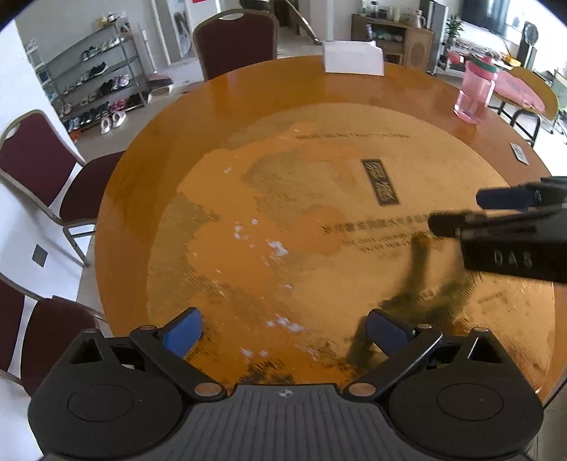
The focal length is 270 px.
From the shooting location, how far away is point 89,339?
0.242ft

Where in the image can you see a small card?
[519,153]

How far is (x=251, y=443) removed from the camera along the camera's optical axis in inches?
1.66

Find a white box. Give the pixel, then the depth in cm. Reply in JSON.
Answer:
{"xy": [352, 57], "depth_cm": 53.8}

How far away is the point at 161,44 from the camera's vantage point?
1840mm

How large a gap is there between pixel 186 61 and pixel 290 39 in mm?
1762

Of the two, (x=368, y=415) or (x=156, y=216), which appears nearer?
(x=368, y=415)

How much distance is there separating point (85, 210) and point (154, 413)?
1.149 metres

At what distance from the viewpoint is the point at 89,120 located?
2092mm

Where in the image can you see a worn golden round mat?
[319, 227]

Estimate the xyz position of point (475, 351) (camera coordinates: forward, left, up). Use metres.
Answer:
(0.078, -0.074, -0.039)

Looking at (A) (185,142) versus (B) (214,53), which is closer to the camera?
(A) (185,142)

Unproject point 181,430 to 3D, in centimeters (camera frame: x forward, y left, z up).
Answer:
(4.4, 2.3, -3.8)

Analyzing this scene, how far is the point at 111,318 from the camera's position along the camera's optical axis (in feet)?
0.868

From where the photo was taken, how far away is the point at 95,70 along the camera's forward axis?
5.620 feet

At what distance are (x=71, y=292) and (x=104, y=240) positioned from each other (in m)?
1.175

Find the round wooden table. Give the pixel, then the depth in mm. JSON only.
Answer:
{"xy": [220, 103], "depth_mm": 507}

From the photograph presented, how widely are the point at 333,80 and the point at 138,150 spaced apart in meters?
0.476

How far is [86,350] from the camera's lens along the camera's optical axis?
0.072 metres

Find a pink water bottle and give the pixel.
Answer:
(475, 90)

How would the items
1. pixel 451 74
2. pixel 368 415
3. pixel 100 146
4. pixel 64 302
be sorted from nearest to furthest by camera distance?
pixel 368 415 → pixel 64 302 → pixel 100 146 → pixel 451 74

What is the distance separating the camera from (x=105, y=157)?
1.004m
